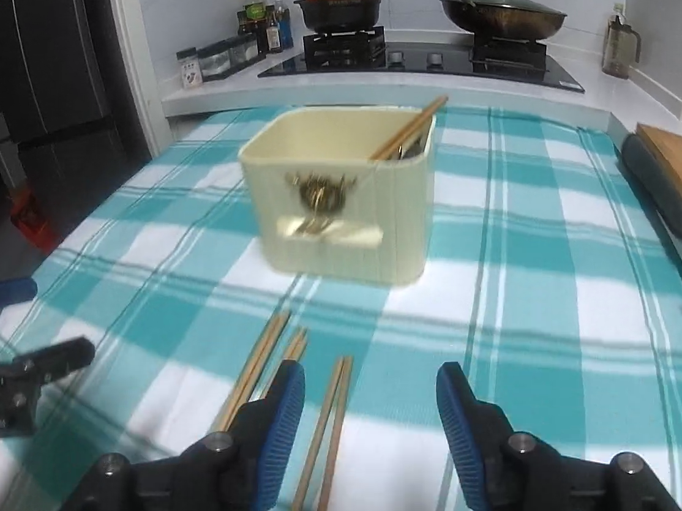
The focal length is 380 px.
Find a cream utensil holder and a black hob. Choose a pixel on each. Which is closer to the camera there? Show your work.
Cream utensil holder: at (335, 212), depth ≈ 30.1 cm
Black hob: at (509, 60), depth ≈ 76.1 cm
Compare the depths: 30.1 < 76.1
Closer: cream utensil holder
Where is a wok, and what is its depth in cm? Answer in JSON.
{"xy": [498, 13], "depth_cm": 64.6}
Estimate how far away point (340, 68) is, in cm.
76.7
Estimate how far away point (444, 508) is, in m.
0.199
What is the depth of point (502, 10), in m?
0.636
